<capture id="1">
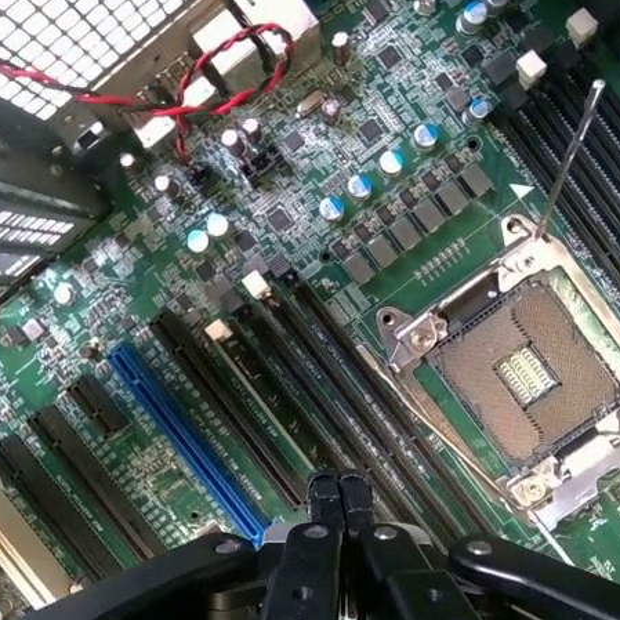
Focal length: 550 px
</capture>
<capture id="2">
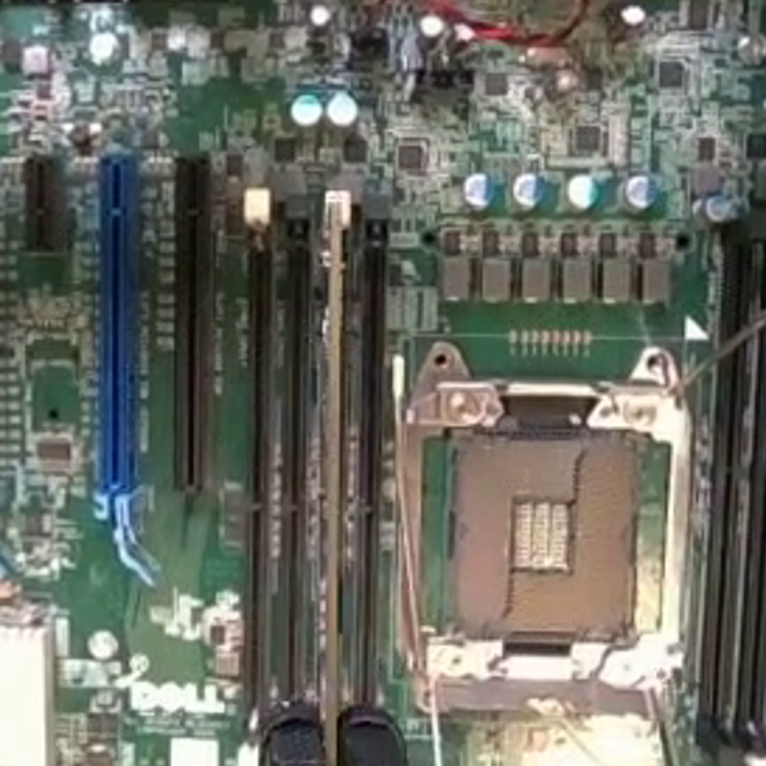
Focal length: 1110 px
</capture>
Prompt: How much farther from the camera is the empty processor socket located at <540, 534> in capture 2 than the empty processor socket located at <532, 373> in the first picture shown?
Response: 10.0cm.

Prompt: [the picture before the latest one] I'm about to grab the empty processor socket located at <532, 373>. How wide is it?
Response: 4.9cm.

